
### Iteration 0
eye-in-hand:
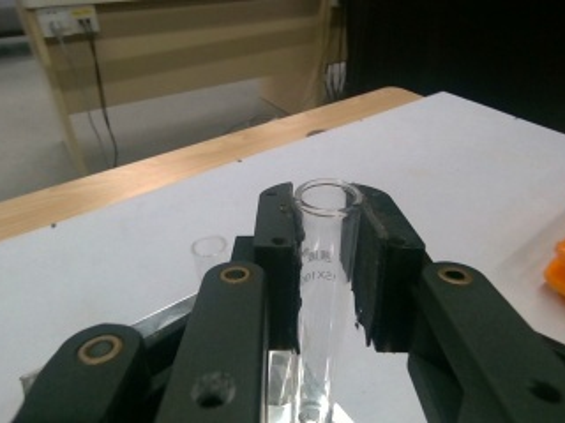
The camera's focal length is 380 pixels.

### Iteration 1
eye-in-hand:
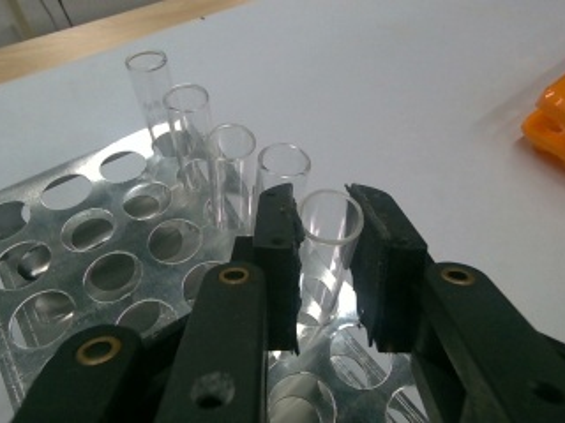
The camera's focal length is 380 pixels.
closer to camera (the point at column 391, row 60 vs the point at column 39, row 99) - The point at column 39, row 99
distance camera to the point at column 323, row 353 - 0.098 m
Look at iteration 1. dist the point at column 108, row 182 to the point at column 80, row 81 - 0.215 m
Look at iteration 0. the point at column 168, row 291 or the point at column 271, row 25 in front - The point at column 168, row 291
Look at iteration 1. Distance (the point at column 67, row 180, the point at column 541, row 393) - 0.164 m
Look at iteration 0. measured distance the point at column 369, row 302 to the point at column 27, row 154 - 2.174 m
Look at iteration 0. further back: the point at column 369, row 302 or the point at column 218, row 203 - The point at column 218, row 203
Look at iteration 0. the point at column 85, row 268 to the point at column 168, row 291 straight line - 0.075 m
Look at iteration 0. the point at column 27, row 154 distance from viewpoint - 1.834 m
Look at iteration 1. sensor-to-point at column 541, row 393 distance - 0.049 m
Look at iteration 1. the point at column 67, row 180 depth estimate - 0.154 m
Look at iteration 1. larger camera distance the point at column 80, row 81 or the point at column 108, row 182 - The point at column 80, row 81
